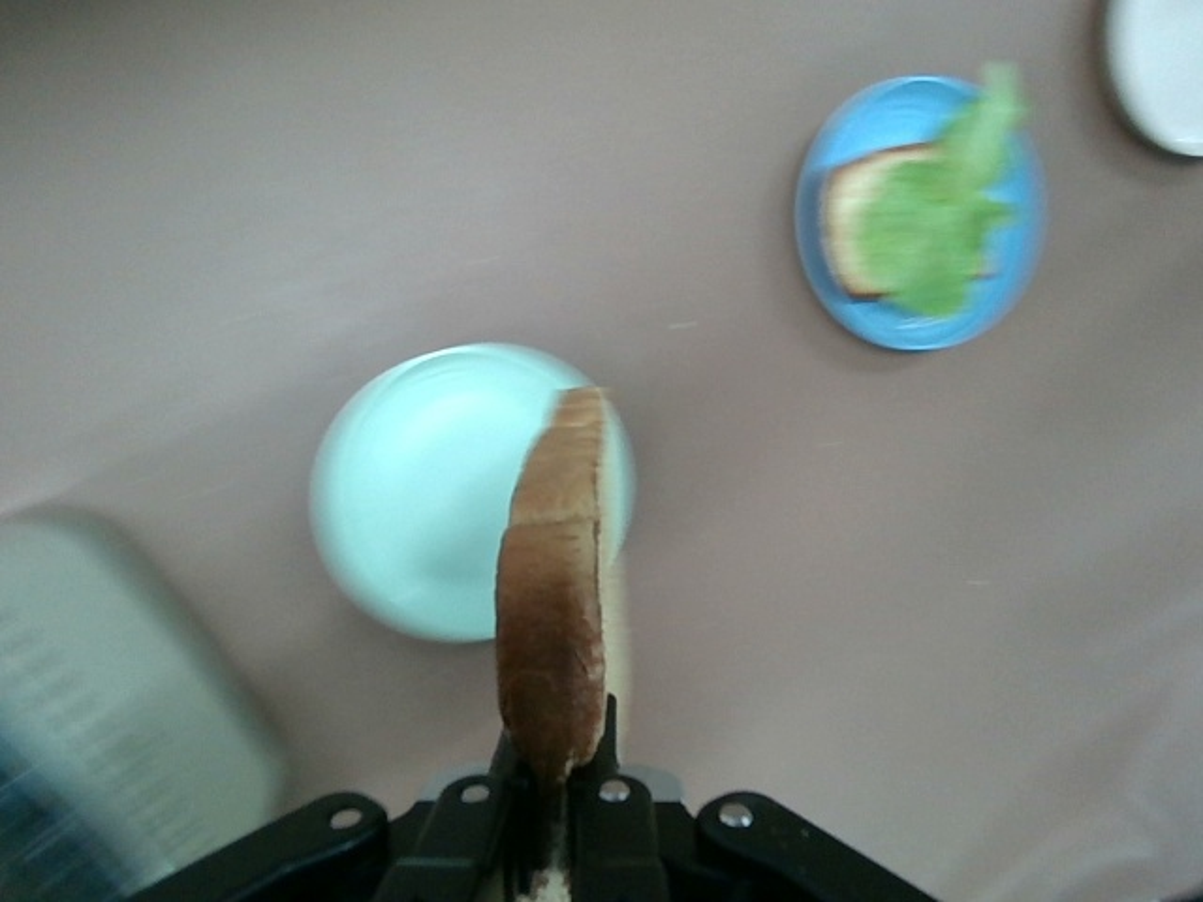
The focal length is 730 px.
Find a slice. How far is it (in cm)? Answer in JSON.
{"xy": [555, 592], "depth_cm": 12.9}
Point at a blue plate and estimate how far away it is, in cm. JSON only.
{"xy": [884, 326], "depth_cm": 54.9}
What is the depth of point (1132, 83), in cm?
58.2
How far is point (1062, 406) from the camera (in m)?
0.623
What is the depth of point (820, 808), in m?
0.627
